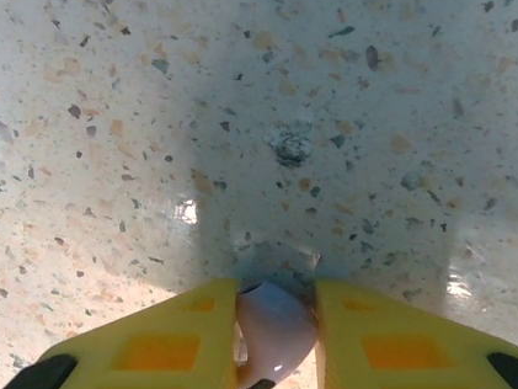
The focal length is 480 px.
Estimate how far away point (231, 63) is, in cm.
8.0
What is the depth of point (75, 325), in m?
0.108
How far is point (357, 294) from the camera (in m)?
0.082
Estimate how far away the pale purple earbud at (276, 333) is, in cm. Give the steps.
Actual size ≈ 1.6 cm
Endpoints: (276, 285), (277, 381)
Apparent size = √((277 - 276)² + (381 - 285)²) = 96 px
Distance = focal length · actual size / apparent size = 480 · 1.6 / 96 = 8.0 cm
